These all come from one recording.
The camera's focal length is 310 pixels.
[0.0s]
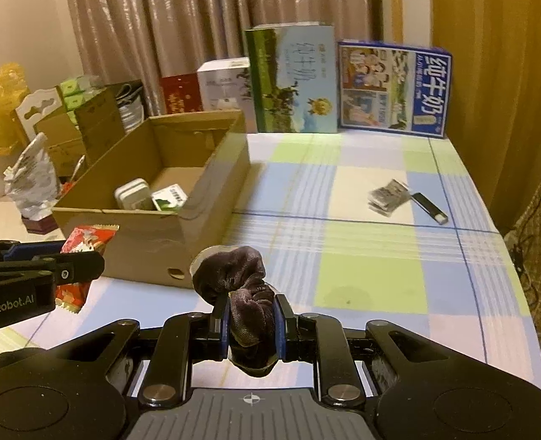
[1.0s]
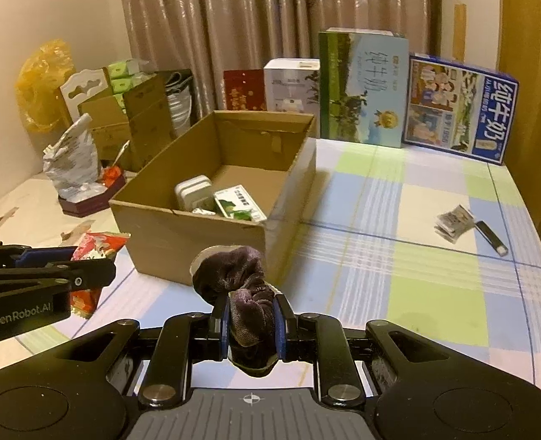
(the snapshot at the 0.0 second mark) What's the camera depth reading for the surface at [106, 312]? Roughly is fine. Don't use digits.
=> three hundred eighty-seven millimetres
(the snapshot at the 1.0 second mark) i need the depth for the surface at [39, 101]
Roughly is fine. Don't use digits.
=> one thousand one hundred eighty-five millimetres
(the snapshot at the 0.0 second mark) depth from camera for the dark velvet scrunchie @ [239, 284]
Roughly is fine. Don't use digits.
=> one hundred forty-five millimetres
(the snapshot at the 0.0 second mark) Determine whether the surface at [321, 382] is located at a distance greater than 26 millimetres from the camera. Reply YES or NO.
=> YES
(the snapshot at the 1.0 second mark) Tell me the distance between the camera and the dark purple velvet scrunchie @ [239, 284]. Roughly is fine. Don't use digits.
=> one hundred forty-five millimetres
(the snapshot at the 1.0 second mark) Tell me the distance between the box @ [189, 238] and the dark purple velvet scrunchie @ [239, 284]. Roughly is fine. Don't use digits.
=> two hundred thirty millimetres
